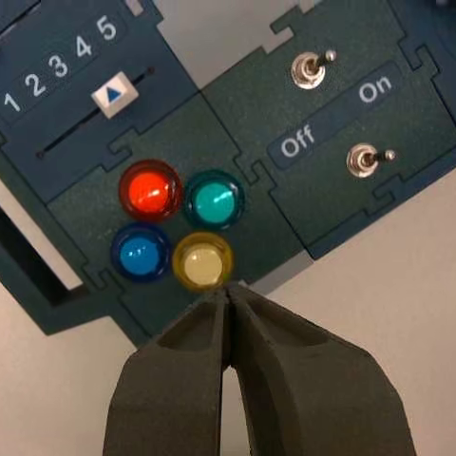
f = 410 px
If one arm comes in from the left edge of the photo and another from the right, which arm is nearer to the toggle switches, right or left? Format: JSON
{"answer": "right"}

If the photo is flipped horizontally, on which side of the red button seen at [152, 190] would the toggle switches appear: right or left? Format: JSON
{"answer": "left"}

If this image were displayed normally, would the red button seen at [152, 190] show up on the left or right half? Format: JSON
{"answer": "left"}

